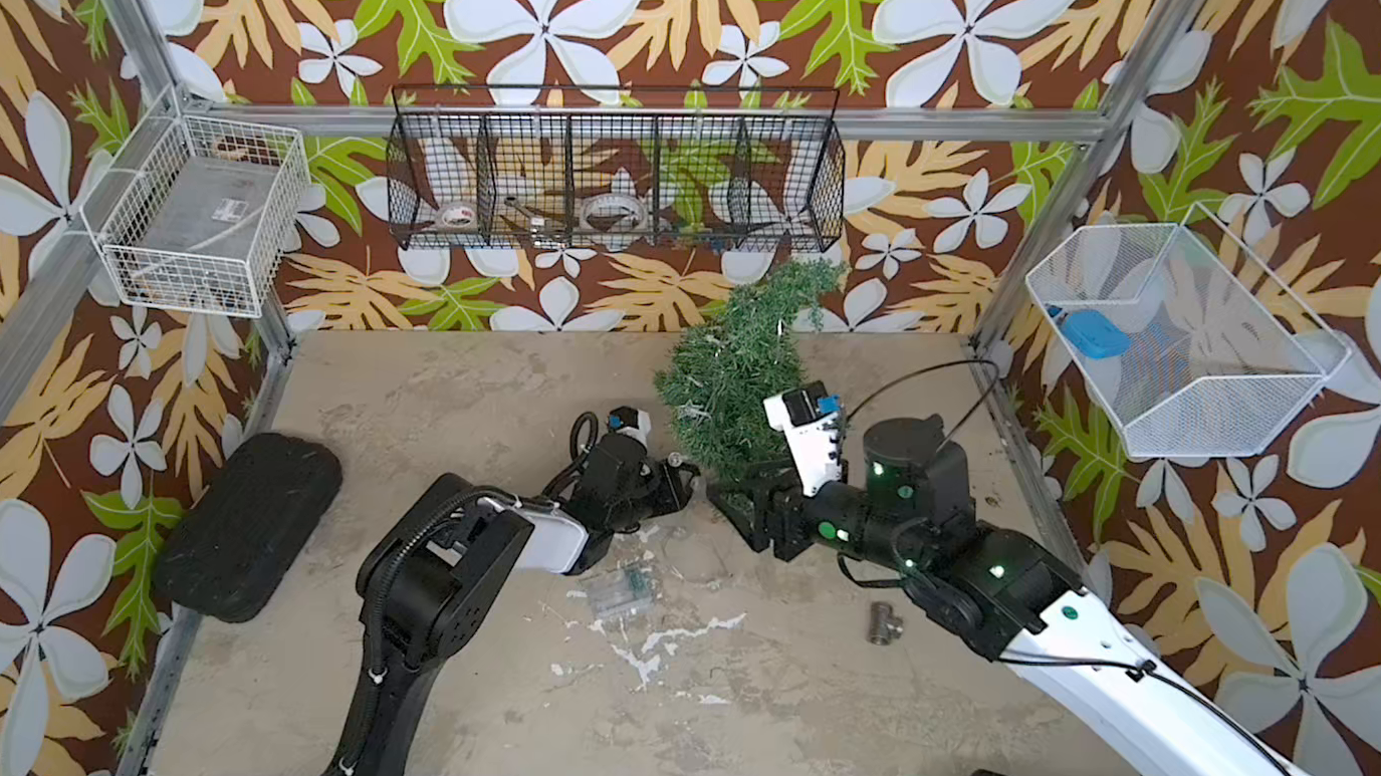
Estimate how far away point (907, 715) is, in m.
0.856
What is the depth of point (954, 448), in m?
0.528
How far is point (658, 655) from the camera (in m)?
0.899
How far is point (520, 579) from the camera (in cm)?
61.1
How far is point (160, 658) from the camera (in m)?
0.937
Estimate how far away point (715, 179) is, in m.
0.998
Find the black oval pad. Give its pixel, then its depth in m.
(234, 544), 0.918 m
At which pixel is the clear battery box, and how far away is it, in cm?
(632, 590), 94.3 cm
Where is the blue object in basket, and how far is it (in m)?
(1097, 337), 0.867 m
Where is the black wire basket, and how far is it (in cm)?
(486, 164), 98.1 cm
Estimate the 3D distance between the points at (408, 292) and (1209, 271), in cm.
106.3
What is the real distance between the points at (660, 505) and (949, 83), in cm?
64.9
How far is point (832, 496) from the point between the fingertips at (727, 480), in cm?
12.2
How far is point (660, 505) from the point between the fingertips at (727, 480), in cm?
21.3
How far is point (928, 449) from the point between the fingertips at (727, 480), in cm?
22.3
